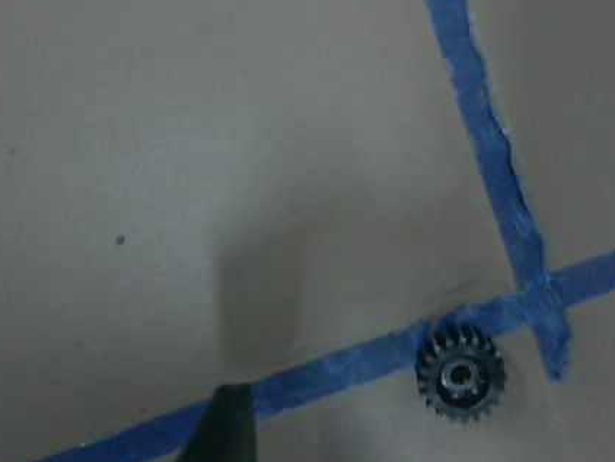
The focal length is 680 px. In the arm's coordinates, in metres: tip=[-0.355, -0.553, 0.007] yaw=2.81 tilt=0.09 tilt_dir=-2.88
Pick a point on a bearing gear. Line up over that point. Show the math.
Bearing gear: pixel (461, 372)
Going straight down, the gripper lands at: (451, 385)
Offset right in the picture ≈ 0.003 m
Offset up in the picture ≈ 0.002 m
Picture right, in the arm's axes = (cos(yaw), sin(yaw)) = (cos(2.81), sin(2.81)) = (-0.946, 0.326)
Picture up, in the arm's axes = (-sin(yaw), cos(yaw)) = (-0.326, -0.946)
Move = offset right · picture right + offset up · picture up = 0.003 · (-0.946, 0.326) + 0.002 · (-0.326, -0.946) = (-0.003, -0.001) m
Target = tip + move = (-0.355, -0.553) + (-0.003, -0.001) = (-0.358, -0.554) m
Length of the move = √((-0.003)² + (-0.001)²) = 0.003 m
Lined up before the move (within 0.02 m)? 0.003 < 0.02, so yes
